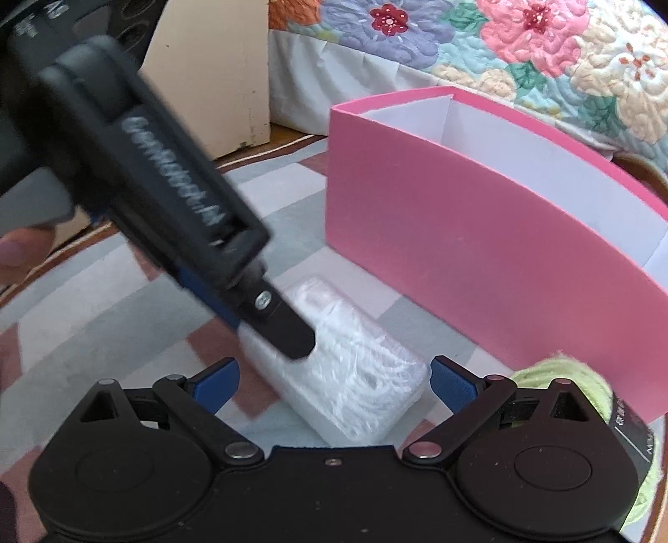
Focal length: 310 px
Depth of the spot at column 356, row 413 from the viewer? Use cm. Roughly 12.6 cm.
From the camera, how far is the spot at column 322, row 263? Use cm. Roughly 23.1 cm.
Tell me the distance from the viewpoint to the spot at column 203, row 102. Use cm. Roughly 27.6 cm.
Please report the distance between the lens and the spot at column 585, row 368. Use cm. Roughly 10.0 cm.
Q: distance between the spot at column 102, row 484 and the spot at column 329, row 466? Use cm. Roughly 4.5 cm.
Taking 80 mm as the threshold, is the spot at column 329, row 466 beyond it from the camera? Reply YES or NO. NO.
